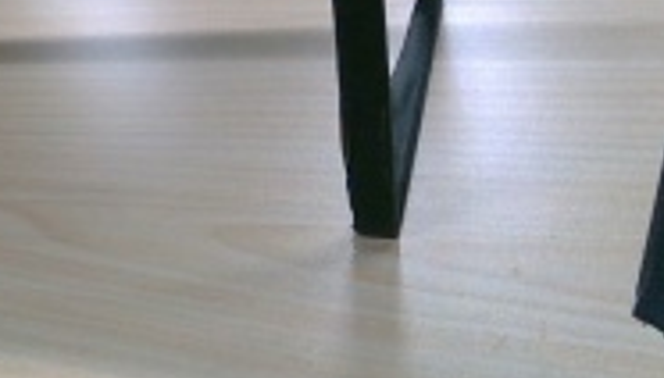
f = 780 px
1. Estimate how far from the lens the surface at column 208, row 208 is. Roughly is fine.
Estimated at 26 centimetres.
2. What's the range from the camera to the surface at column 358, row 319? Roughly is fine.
Approximately 21 centimetres.
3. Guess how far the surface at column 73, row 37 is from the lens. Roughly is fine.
That's 40 centimetres.
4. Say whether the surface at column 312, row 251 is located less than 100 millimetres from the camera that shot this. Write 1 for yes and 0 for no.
0
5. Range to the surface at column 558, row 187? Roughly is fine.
25 centimetres, roughly.
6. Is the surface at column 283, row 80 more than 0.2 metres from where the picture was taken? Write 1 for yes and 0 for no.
1
